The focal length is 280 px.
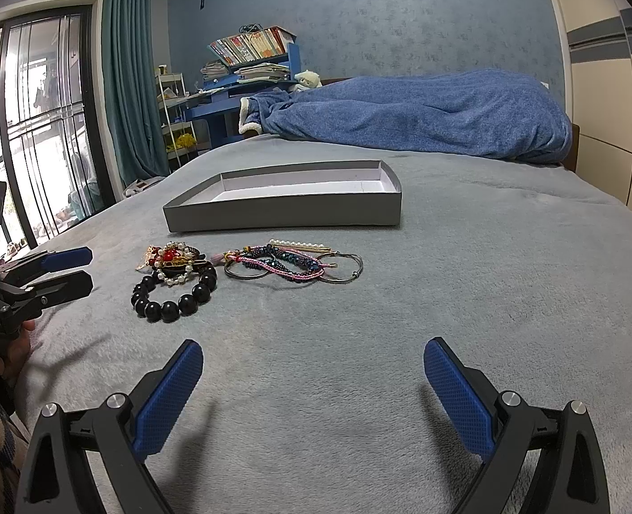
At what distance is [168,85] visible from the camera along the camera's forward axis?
1776 mm

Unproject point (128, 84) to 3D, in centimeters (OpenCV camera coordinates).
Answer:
(-141.2, -133.7, 142.3)

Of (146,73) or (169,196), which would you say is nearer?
(169,196)

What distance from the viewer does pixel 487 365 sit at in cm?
12.5

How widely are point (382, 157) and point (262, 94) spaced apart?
0.826m

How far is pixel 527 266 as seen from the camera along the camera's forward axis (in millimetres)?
206

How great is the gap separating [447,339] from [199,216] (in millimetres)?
297

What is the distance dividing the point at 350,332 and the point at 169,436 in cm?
12.0

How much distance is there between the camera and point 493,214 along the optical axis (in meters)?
0.320

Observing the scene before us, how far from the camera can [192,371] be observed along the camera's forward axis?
3.84 inches

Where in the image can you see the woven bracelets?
(287, 262)

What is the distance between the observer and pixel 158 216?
0.414m

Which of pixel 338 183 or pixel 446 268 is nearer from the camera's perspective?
pixel 446 268

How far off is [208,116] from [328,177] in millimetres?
1669

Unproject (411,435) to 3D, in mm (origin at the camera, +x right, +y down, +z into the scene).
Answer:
(43, 79, 98)

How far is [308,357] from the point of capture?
14.8 cm

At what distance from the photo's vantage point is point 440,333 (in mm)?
154
